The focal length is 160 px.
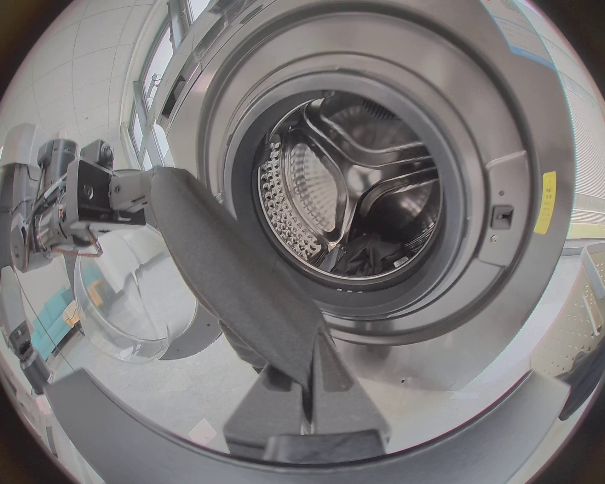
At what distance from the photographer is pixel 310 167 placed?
45.7cm

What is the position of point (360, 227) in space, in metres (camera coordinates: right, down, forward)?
(0.170, -0.043, 0.473)

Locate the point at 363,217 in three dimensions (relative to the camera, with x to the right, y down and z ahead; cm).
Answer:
(17.4, -7.0, 45.1)

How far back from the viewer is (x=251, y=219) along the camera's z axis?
296mm

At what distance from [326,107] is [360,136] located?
12.6 cm

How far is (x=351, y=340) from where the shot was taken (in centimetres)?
27.0

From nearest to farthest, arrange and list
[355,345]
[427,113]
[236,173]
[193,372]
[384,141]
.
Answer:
1. [427,113]
2. [236,173]
3. [355,345]
4. [384,141]
5. [193,372]

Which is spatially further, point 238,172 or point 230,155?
point 238,172

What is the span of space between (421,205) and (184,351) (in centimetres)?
69.7

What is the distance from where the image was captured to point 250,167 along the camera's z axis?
250mm

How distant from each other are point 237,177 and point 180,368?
86.2cm

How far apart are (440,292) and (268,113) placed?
0.280 meters

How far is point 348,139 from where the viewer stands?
1.196 ft

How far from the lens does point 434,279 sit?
0.475 feet

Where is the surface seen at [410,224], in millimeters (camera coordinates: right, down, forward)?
(295, -48, 402)

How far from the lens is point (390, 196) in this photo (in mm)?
386

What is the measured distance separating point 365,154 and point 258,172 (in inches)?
10.34

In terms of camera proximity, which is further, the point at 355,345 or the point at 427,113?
the point at 355,345

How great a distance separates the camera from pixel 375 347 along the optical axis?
0.248 metres

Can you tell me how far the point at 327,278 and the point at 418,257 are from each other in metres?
0.176

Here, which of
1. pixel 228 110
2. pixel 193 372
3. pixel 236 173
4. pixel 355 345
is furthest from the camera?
pixel 193 372

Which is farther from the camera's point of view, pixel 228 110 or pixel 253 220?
pixel 253 220

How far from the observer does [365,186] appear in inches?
15.80
